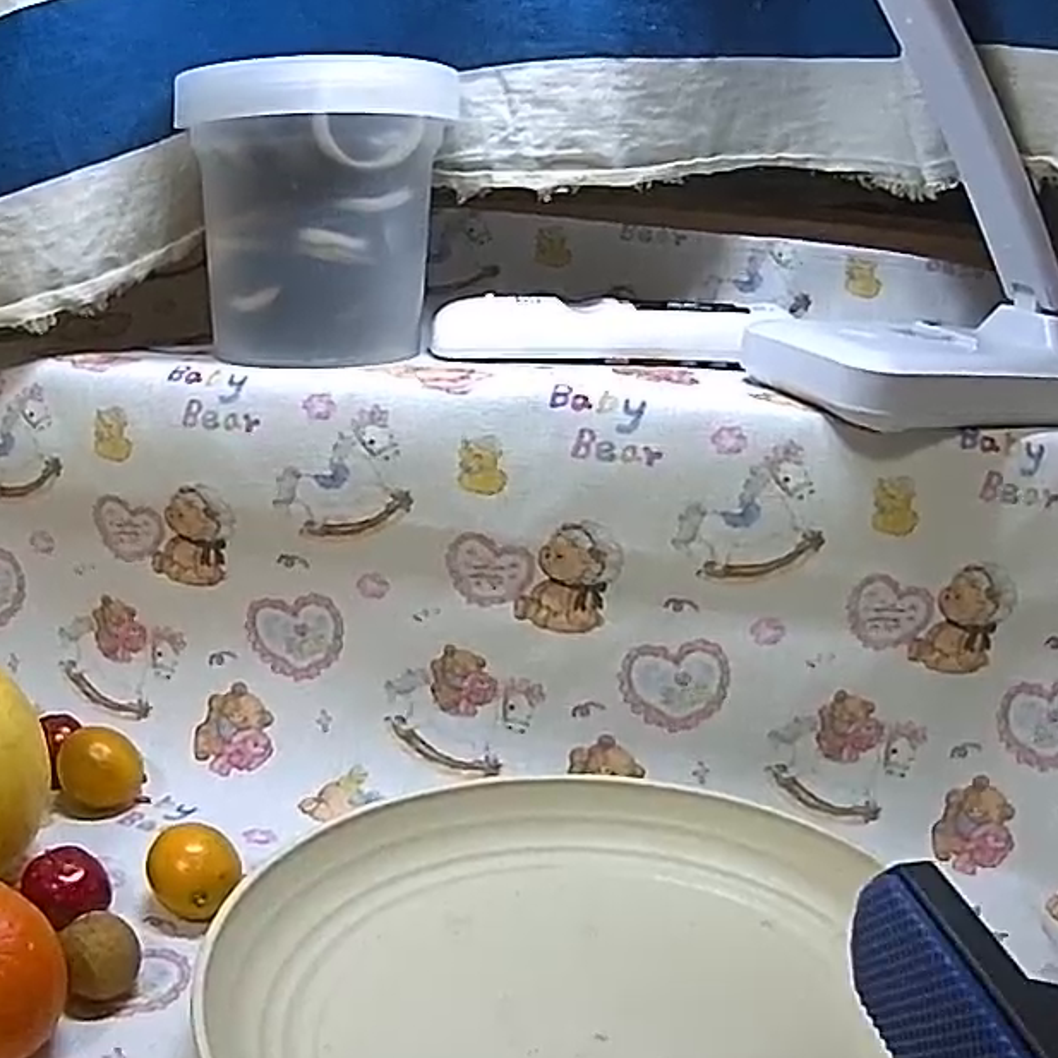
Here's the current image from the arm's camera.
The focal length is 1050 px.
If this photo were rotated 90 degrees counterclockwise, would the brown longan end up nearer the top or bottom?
bottom
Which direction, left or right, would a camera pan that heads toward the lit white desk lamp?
right
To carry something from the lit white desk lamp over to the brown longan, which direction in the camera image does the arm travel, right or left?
left
